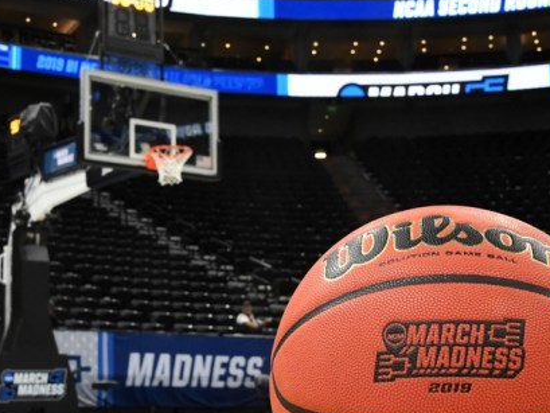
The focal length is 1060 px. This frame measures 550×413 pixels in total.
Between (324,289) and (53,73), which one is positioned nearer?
(324,289)

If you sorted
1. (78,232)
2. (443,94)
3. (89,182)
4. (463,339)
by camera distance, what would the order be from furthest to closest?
(443,94)
(78,232)
(89,182)
(463,339)

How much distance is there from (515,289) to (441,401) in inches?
11.0

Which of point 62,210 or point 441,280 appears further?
point 62,210

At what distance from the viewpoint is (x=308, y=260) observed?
68.8 ft

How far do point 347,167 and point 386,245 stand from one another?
24.2 m

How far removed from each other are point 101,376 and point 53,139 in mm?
3211

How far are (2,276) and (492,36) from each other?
18677 millimetres

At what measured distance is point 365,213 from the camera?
2425cm

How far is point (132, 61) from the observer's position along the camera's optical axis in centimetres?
1368

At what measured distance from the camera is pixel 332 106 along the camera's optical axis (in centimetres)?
2750

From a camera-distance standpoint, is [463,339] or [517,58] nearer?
[463,339]

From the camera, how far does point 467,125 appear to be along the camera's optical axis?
27.5m

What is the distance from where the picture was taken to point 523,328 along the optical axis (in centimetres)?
202

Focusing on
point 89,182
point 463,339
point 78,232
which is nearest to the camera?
point 463,339

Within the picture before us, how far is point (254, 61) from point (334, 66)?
2148 millimetres

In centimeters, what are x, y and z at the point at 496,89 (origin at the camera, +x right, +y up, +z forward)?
(523, 276, 2507)

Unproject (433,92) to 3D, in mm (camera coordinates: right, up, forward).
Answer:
(3770, 2716, 25248)

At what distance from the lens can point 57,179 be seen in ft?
39.4

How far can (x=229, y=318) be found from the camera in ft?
57.5

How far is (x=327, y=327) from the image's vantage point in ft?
7.07

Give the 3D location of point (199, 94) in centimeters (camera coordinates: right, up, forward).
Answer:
(-92, 137, 1297)

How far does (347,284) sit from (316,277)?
150 millimetres
